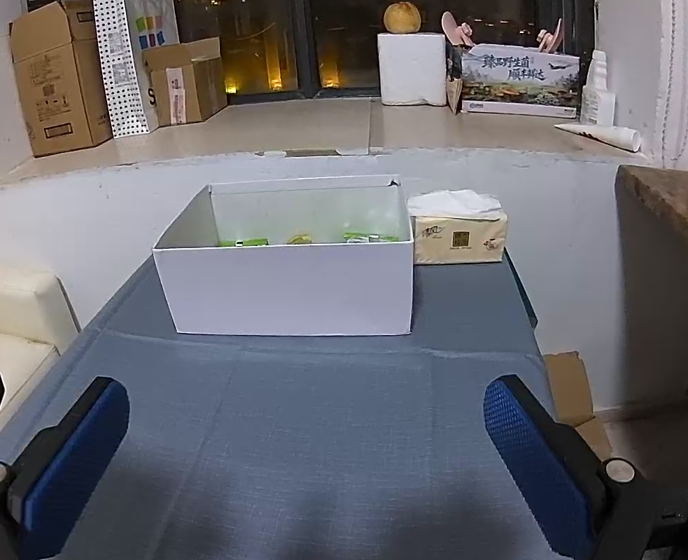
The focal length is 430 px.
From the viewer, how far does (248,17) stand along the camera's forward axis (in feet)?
3.457

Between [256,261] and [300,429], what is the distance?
0.176m

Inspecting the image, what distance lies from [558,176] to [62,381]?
2.679 ft

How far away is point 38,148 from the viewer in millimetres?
903

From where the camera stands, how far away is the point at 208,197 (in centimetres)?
60.7

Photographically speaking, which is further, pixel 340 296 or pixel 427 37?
pixel 427 37

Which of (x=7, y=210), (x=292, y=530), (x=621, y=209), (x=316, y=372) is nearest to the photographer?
(x=292, y=530)

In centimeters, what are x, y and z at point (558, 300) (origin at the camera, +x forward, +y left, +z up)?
(81.4, -44.7, -4.6)

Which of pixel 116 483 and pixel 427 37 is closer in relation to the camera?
pixel 116 483

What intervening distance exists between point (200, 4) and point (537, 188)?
1053 millimetres

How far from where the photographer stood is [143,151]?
797 millimetres

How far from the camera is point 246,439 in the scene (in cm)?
37.3

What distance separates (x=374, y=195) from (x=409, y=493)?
41.3 cm

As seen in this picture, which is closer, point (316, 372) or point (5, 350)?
point (316, 372)

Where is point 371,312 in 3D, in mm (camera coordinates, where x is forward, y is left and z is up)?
(473, -31, -36)

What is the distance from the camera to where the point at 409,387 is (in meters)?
0.423

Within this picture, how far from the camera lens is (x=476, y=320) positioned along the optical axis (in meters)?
0.505

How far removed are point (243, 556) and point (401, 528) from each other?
12.3 cm

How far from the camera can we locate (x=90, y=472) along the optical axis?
0.267ft

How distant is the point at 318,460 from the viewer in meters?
0.353

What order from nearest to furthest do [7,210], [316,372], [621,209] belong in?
[316,372]
[621,209]
[7,210]

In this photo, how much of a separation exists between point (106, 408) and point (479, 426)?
35.3cm

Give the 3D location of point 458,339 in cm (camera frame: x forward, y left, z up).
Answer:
(47.8, -13.1, -6.8)
